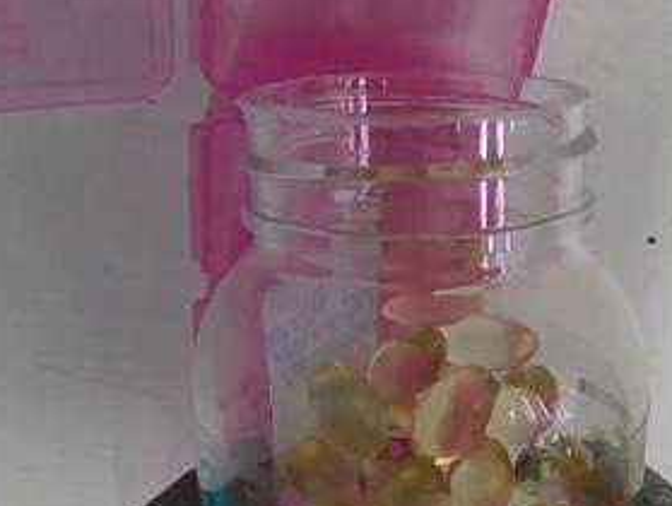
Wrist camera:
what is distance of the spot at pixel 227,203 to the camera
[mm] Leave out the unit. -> 142
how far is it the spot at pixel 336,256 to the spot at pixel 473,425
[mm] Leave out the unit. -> 21
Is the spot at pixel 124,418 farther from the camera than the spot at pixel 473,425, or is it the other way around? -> spot at pixel 124,418
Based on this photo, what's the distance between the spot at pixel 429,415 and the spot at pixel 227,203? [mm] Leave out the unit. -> 63
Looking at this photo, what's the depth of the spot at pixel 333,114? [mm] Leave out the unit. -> 93
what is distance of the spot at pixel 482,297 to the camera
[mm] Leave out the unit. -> 91
